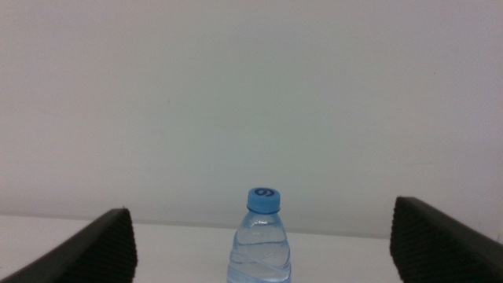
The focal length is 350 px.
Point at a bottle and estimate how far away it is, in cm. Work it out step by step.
Location: (259, 259)
Edge pixels: (235, 235), (285, 235)
Apparent size = 285 - 235 = 50 px
Actual size: about 4.9 cm
Distance from the camera = focal length * actual size / apparent size = 350 * 4.9 / 50 = 34.3 cm
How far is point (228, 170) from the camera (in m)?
0.63
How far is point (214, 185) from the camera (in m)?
0.64
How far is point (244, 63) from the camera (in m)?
0.58
